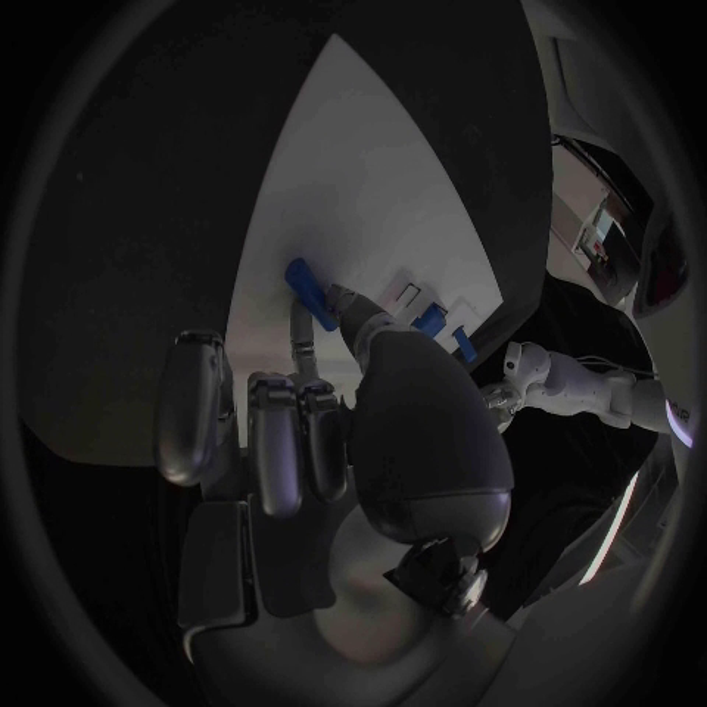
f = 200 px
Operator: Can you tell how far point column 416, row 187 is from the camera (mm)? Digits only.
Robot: 103
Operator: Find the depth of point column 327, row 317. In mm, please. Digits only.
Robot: 135
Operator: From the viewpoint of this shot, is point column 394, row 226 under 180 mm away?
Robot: Yes
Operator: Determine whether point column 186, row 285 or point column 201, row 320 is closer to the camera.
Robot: point column 186, row 285
